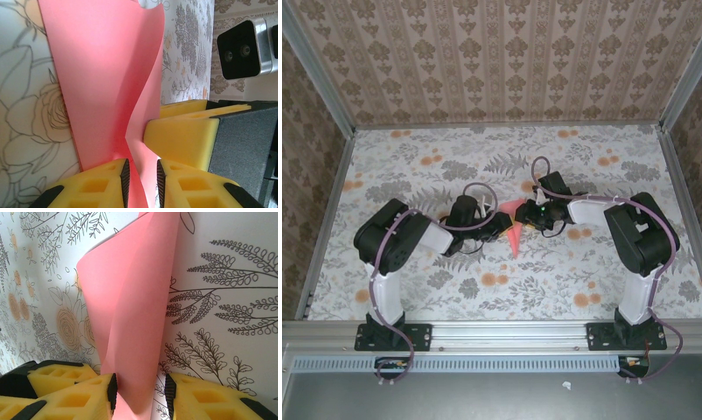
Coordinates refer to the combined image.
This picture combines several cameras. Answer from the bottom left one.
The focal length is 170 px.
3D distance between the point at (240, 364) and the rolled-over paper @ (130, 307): 6 centimetres
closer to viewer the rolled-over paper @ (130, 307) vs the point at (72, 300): the rolled-over paper @ (130, 307)
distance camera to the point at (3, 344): 34 centimetres
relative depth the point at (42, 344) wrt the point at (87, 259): 9 centimetres
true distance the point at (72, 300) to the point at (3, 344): 31 centimetres
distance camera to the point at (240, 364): 7 centimetres
